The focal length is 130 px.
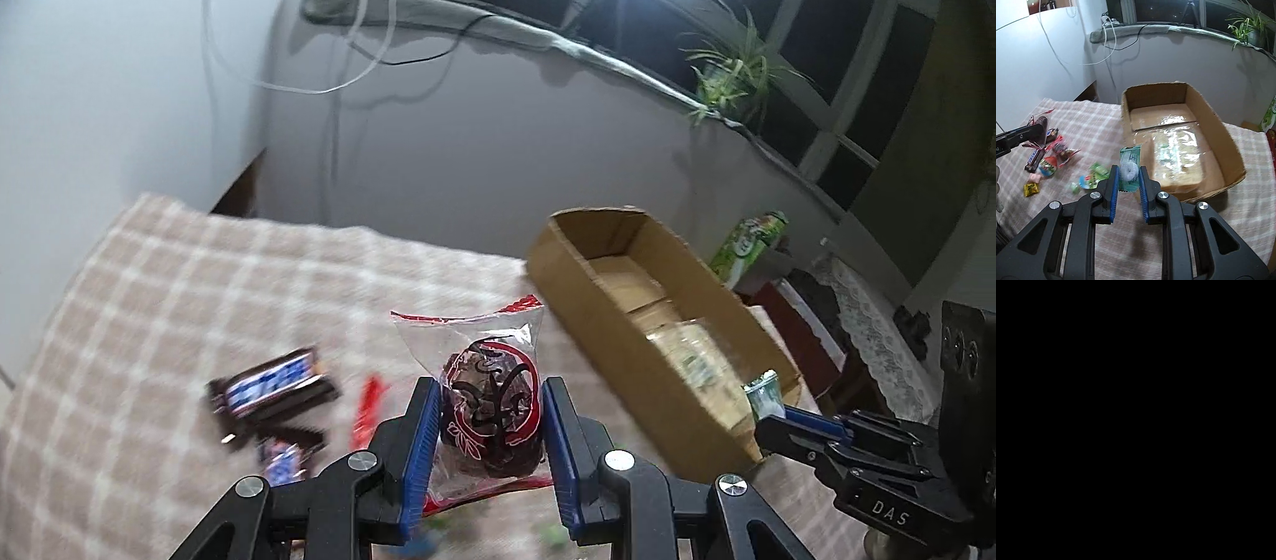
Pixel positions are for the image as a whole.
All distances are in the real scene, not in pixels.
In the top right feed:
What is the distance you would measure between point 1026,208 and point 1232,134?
19.41 inches

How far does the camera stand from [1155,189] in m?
0.087

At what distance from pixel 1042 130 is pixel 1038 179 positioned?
125 millimetres

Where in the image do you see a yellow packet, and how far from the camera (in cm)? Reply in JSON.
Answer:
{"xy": [1031, 189], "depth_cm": 19.7}

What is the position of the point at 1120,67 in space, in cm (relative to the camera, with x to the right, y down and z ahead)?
(-7.8, -40.0, 65.6)

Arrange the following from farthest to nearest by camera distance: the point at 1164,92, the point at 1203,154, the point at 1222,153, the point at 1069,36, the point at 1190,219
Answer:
the point at 1069,36, the point at 1164,92, the point at 1203,154, the point at 1222,153, the point at 1190,219

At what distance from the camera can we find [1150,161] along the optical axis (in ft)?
0.688

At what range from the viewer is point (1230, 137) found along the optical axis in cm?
18.2

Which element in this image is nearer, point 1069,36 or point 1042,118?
point 1042,118

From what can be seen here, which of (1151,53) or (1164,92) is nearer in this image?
(1164,92)

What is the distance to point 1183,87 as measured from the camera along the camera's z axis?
30.1 centimetres

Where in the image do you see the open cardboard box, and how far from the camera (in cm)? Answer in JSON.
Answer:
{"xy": [1219, 143], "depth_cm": 21.3}

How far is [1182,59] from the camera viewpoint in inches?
20.25

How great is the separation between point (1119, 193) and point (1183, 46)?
2.036 ft

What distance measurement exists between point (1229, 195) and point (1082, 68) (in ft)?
2.671

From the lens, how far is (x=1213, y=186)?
0.190m

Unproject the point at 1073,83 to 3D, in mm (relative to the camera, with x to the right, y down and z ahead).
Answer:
(-328, -297, 598)

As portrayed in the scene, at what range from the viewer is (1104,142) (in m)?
0.278

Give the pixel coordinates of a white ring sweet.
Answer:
(1129, 170)

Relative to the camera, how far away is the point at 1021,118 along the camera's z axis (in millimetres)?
370
